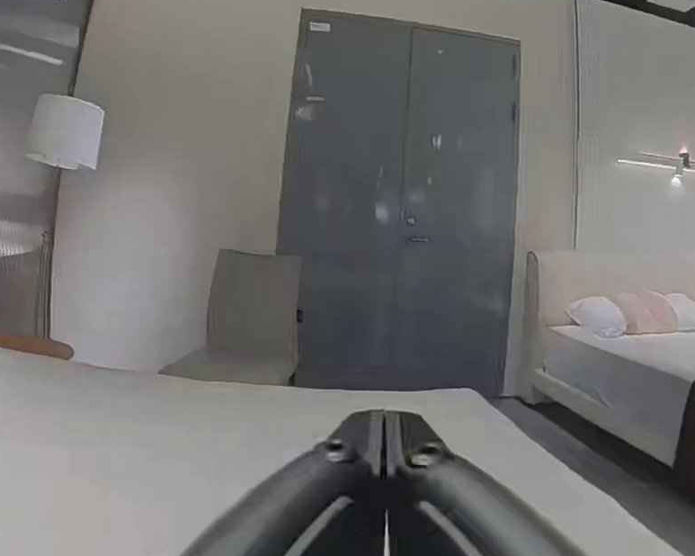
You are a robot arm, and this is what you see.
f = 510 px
Weighing the spot at pixel x=681, y=425 against the spot at pixel x=311, y=54 for camera distance, the nearer is the spot at pixel x=681, y=425.
The vector from the spot at pixel x=156, y=248 to the spot at pixel x=681, y=425 has a length of 2.73 metres.
The image puts the spot at pixel x=193, y=33 at a depth of 2.79 metres.
When the spot at pixel x=364, y=258 and the spot at pixel x=77, y=158 are compared by camera distance, the farther is the spot at pixel x=364, y=258.
Looking through the camera, the spot at pixel x=615, y=189 is about 3.08 metres away.
From the viewpoint of this photo, the spot at pixel x=156, y=248 is 2.85 metres away.
